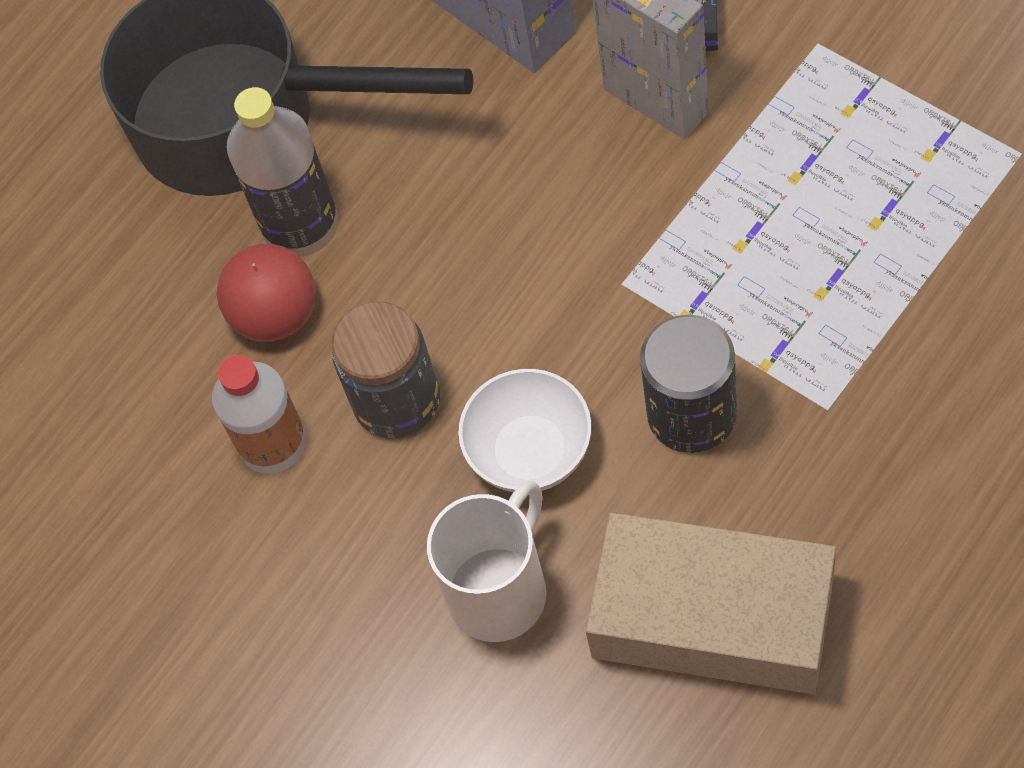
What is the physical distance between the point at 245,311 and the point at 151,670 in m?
0.30

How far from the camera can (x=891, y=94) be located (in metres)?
1.86

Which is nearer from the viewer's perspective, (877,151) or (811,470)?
(811,470)

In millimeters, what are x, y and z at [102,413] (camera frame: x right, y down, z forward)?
(-350, 25, 1805)

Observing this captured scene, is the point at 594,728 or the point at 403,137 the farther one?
the point at 403,137

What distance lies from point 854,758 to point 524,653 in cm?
26.8

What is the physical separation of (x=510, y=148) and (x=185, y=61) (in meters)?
0.32

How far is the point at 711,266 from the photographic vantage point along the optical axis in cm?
180.2

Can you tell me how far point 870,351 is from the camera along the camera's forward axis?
5.742 ft

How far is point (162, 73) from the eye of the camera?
6.401 ft

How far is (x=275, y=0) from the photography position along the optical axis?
1.98 m

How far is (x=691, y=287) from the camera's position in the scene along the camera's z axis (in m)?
1.79

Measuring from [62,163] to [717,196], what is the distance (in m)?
0.60

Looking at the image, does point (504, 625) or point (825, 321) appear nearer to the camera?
point (504, 625)

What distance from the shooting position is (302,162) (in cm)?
174.3

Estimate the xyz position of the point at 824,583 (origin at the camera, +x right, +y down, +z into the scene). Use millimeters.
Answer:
(237, 151, 1600)

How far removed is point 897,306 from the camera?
1.77 metres
